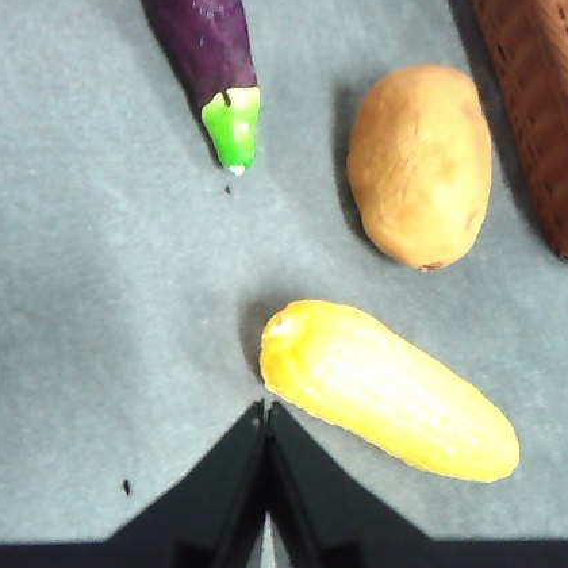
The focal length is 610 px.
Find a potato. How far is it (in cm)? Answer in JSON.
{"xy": [419, 169], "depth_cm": 25.4}
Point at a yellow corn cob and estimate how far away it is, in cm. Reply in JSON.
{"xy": [329, 359], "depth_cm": 21.5}
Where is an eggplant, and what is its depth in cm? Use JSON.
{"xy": [194, 10], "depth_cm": 23.6}
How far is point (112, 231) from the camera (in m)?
0.222
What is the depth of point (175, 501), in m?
0.089
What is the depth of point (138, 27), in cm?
25.2
